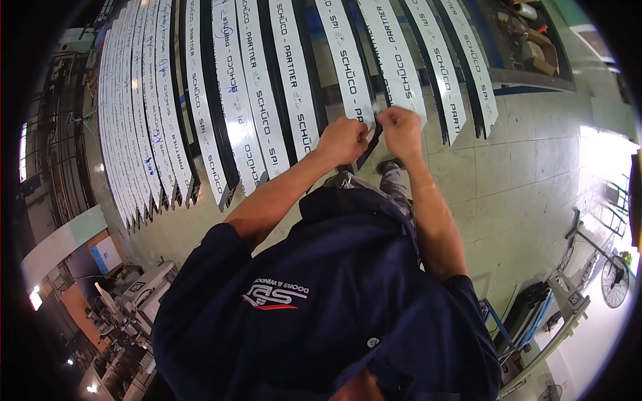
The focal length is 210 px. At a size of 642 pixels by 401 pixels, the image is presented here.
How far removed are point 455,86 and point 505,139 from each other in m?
1.301

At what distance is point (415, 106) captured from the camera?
16.30 inches

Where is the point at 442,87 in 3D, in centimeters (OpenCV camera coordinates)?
(27.0, -27.3, 39.0)

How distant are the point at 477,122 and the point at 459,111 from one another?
9.3cm

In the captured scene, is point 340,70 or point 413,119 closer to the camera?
point 413,119

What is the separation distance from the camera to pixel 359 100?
0.425 m

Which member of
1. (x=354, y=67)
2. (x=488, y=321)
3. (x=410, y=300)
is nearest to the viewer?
(x=410, y=300)

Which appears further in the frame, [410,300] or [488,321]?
[488,321]

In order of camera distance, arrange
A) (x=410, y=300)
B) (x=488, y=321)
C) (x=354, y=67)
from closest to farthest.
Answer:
(x=410, y=300), (x=354, y=67), (x=488, y=321)

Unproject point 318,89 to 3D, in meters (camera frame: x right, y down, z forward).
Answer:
(-0.032, -0.278, 0.463)

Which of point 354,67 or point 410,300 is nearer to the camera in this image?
point 410,300

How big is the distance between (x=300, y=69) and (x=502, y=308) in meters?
3.351

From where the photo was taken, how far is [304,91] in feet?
1.402

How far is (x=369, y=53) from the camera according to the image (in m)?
0.423

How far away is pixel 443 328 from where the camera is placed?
7.03 inches

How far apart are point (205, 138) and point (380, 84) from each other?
49.3 centimetres

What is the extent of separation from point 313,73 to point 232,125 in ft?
0.808

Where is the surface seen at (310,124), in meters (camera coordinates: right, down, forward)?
(-0.047, -0.175, 0.454)

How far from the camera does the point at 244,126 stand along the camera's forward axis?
0.460 m

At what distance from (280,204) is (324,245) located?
128 mm

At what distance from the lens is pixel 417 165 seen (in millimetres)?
353

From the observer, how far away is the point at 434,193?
345mm

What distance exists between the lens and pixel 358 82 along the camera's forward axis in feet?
1.349
